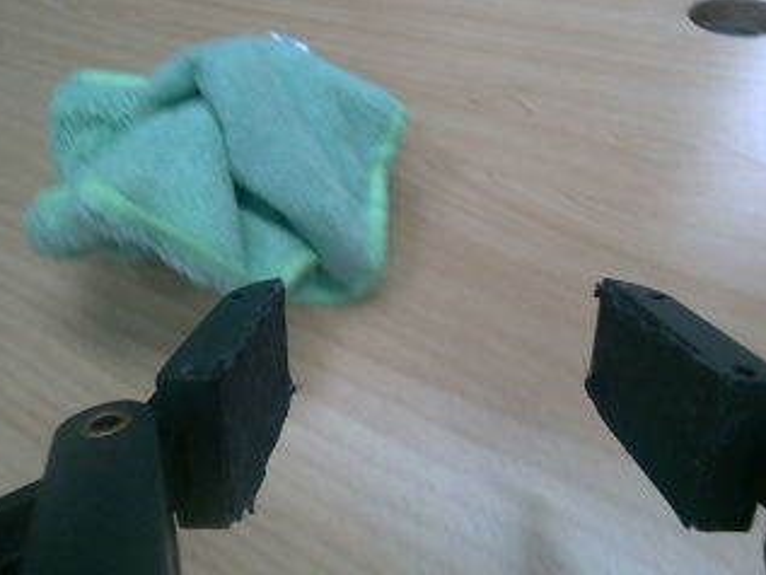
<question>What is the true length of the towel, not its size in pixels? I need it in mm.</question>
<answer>136</answer>
